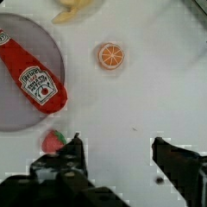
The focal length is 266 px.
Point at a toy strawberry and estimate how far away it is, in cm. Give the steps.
Location: (53, 141)
Edge pixels: (43, 151), (60, 133)
Size in the image = √((60 − 43)² + (151 − 133)²) = 25 px
True size ≈ 5.2 cm
Distance = focal length × true size ÷ size in the image = 266 × 5.2 ÷ 25 = 55.3 cm
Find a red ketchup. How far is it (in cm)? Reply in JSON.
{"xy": [27, 79], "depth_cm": 49.5}
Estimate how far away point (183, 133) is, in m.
0.576
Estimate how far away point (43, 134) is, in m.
0.556
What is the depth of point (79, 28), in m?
0.548
